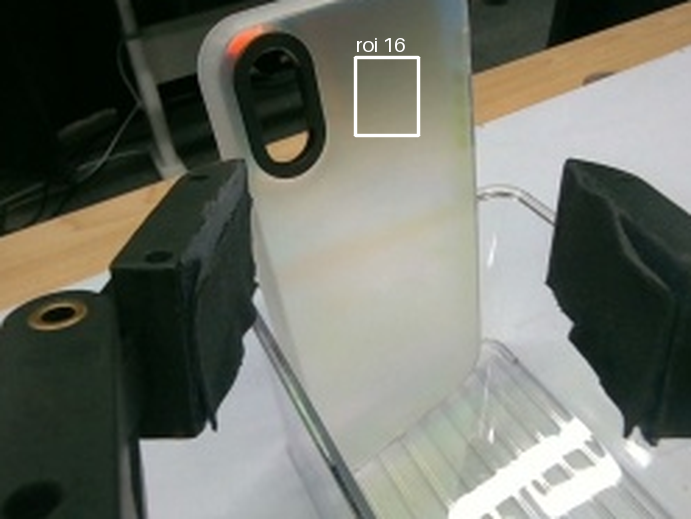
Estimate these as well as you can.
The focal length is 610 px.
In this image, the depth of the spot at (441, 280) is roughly 19 cm.
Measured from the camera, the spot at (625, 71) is 43 cm away.
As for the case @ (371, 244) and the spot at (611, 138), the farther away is the spot at (611, 138).
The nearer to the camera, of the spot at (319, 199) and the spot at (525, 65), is the spot at (319, 199).
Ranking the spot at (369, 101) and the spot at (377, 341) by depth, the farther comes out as the spot at (377, 341).
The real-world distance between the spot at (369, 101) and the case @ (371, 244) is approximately 4 cm.
